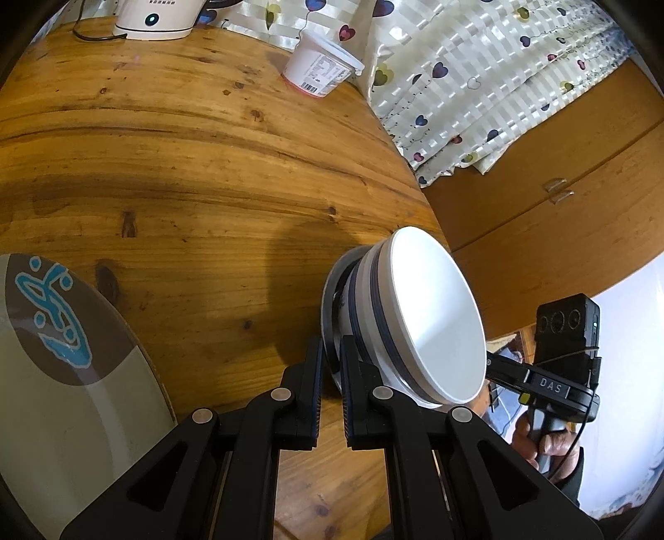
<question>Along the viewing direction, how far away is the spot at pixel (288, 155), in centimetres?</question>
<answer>Roughly 22.8 centimetres.</answer>
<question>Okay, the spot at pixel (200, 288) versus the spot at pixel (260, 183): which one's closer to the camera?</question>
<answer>The spot at pixel (200, 288).</answer>
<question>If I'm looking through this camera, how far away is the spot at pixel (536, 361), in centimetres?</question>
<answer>Roughly 20.2 centimetres.</answer>
